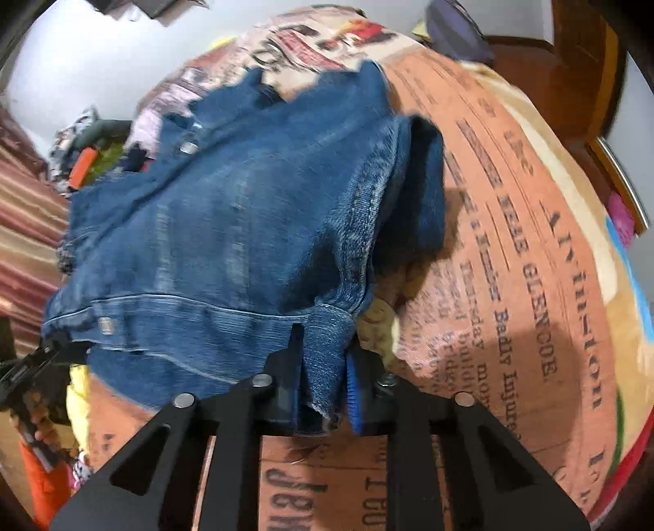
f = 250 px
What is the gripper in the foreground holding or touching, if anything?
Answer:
The gripper is touching a blue denim garment.
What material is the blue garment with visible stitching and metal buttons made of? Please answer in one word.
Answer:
Denim.
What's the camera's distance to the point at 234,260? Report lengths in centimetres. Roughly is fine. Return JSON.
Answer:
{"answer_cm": 14}
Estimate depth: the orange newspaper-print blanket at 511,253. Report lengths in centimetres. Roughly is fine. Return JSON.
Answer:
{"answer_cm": 11}
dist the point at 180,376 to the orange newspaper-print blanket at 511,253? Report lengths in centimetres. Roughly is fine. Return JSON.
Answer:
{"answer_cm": 21}
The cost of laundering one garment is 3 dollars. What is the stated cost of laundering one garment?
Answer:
The stated cost of laundering one garment is 3 dollars.
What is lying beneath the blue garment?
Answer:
A fabric cover with newspaper-style print lies beneath the blue garment.
